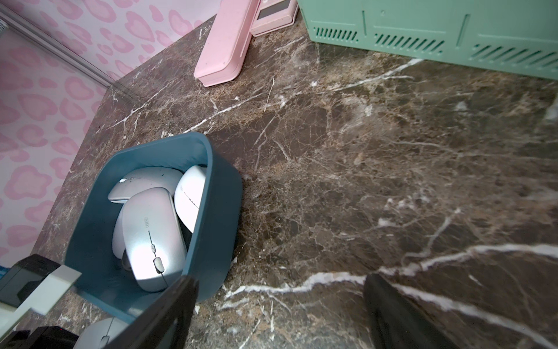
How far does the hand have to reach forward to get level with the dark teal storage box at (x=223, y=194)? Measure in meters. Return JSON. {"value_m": 0.10}
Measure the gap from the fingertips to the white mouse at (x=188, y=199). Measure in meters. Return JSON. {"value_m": 0.17}
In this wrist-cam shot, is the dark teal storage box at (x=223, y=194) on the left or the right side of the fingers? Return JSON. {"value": "left"}
